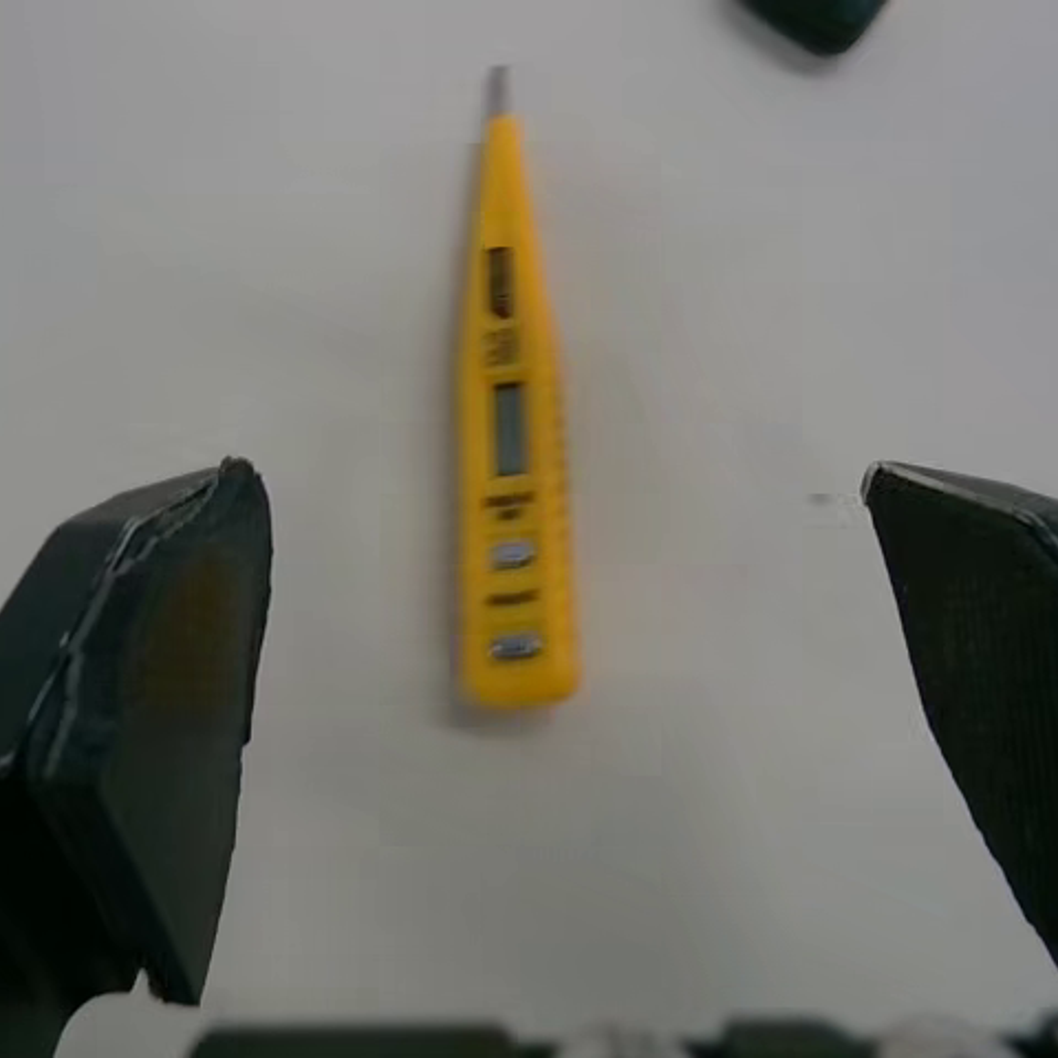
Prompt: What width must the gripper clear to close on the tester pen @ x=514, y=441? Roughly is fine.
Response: 2 cm

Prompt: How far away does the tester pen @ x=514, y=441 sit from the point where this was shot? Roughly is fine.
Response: 14 cm

